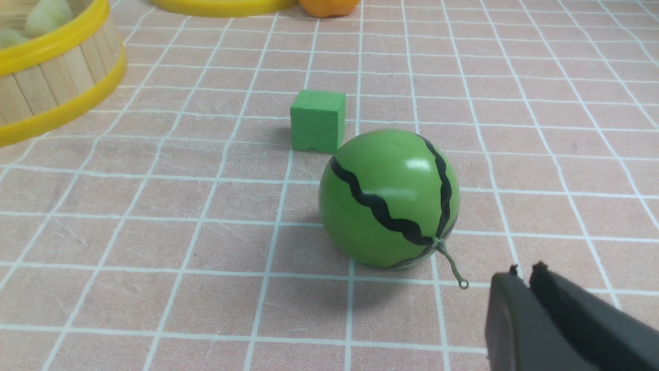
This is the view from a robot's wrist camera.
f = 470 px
Q1. Let me know the depth of the watermelon at (x=388, y=198). [inches] Digits only.
A1. 8.7

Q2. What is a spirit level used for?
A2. Checking whether a surface is level

Q3. Give me the depth of the surface at (x=28, y=236). [inches] Digits only.
A3. 11.6

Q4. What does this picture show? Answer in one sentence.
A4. A toy watermelon and a small green block sit on a pinkish-beige checked cloth, with parts of yellow-rimmed containers at the top and a dark gripper part at the lower right.

Q5. Can you estimate how far the surface at (x=229, y=108) is from the surface at (x=590, y=212) in inches? Digits only.
A5. 11.3

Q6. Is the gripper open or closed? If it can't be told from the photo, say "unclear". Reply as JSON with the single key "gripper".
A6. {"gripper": "unclear"}

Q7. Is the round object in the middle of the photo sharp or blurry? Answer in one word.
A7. Sharp

